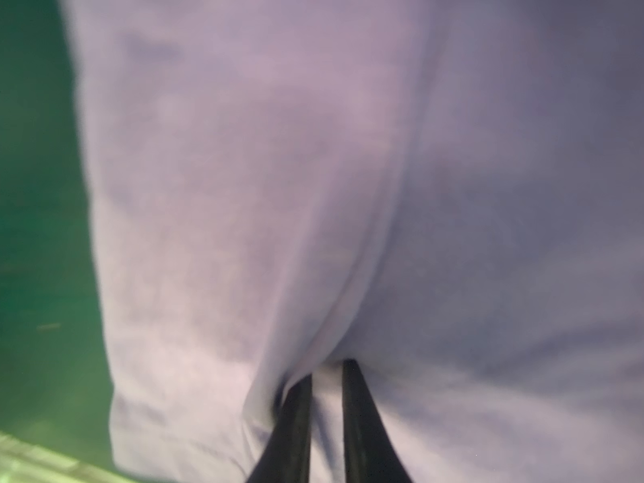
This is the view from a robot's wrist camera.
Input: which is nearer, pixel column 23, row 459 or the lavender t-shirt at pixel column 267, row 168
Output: lavender t-shirt at pixel column 267, row 168
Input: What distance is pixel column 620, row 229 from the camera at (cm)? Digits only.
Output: 6.9
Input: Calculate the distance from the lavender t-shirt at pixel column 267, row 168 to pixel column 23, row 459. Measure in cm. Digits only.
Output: 22.2
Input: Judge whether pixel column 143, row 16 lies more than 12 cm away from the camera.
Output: No.
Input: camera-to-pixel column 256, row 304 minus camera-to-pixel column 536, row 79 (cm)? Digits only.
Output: 3.4
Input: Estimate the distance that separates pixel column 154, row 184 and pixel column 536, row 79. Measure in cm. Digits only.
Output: 10.2
